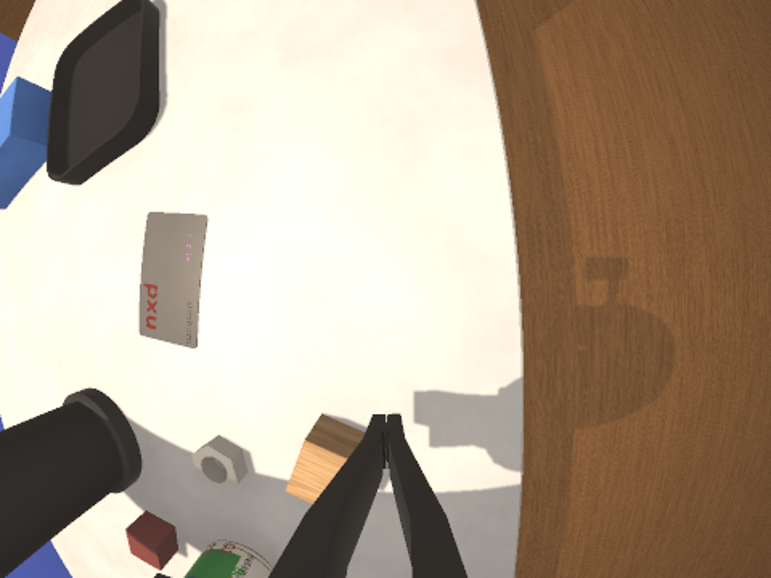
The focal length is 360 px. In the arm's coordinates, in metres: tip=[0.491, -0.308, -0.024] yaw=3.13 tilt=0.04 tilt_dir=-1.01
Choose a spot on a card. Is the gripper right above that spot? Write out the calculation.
Card: pixel (172, 276)
Where the gripper would land: (392, 402)
Offset right in the picture: about -0.142 m
Offset up in the picture: about 0.077 m
Picture right, in the arm's axes = (cos(yaw), sin(yaw)) = (cos(3.13), sin(3.13)) = (-1.000, 0.012)
Picture up, in the arm's axes = (-sin(yaw), cos(yaw)) = (-0.012, -1.000)
Move = offset right * picture right + offset up * picture up = -0.142 * (-1.000, 0.012) + 0.077 * (-0.012, -1.000) = (0.141, -0.079) m
New position = tip + move = (0.491, -0.308) + (0.141, -0.079) = (0.632, -0.387) m
Length of the move = sqrt(0.141^2 + (-0.079)^2) = 0.162 m
Lined up (within 0.02 m)? 0.162 >= 0.02, so no
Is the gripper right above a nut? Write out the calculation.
Nut: pixel (214, 471)
Where the gripper would land: (392, 402)
Offset right in the picture: about -0.123 m
Offset up in the picture: about -0.055 m
Picture right, in the arm's axes = (cos(yaw), sin(yaw)) = (cos(3.13), sin(3.13)) = (-1.000, 0.012)
Picture up, in the arm's axes = (-sin(yaw), cos(yaw)) = (-0.012, -1.000)
Move = offset right * picture right + offset up * picture up = -0.123 * (-1.000, 0.012) + (-0.055) * (-0.012, -1.000) = (0.124, 0.054) m
New position = tip + move = (0.491, -0.308) + (0.124, 0.054) = (0.615, -0.254) m
Length of the move = sqrt(0.124^2 + 0.054^2) = 0.135 m
Lined up (within 0.02 m)? 0.135 >= 0.02, so no
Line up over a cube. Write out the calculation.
Cube: pixel (153, 540)
Where the gripper would land: (392, 402)
Offset right in the picture: about -0.196 m
Offset up in the picture: about -0.127 m
Picture right, in the arm's axes = (cos(yaw), sin(yaw)) = (cos(3.13), sin(3.13)) = (-1.000, 0.012)
Picture up, in the arm's axes = (-sin(yaw), cos(yaw)) = (-0.012, -1.000)
Move = offset right * picture right + offset up * picture up = -0.196 * (-1.000, 0.012) + (-0.127) * (-0.012, -1.000) = (0.198, 0.125) m
New position = tip + move = (0.491, -0.308) + (0.198, 0.125) = (0.689, -0.183) m
Length of the move = sqrt(0.198^2 + 0.125^2) = 0.234 m
Already lined up (within 0.02 m)? 0.234 >= 0.02, so no
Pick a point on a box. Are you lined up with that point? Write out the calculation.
Box: pixel (29, 154)
Where the gripper would land: (392, 402)
Offset right in the picture: about -0.320 m
Offset up in the picture: about 0.194 m
Picture right, in the arm's axes = (cos(yaw), sin(yaw)) = (cos(3.13), sin(3.13)) = (-1.000, 0.012)
Picture up, in the arm's axes = (-sin(yaw), cos(yaw)) = (-0.012, -1.000)
Move = offset right * picture right + offset up * picture up = -0.320 * (-1.000, 0.012) + 0.194 * (-0.012, -1.000) = (0.318, -0.198) m
New position = tip + move = (0.491, -0.308) + (0.318, -0.198) = (0.809, -0.506) m
Length of the move = sqrt(0.318^2 + (-0.198)^2) = 0.375 m
Lined up (within 0.02 m)? 0.375 >= 0.02, so no
